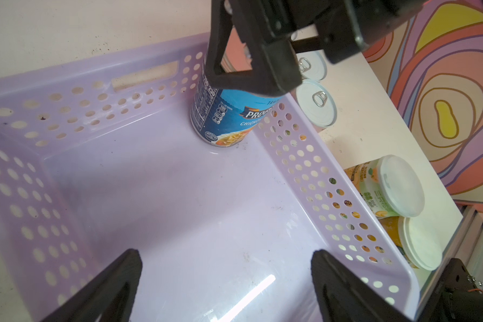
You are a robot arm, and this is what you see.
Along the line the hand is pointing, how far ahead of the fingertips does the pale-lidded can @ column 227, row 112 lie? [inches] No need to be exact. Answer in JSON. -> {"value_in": 4}
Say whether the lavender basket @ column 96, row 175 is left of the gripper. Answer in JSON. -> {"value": true}
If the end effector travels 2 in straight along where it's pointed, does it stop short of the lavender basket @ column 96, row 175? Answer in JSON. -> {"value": true}
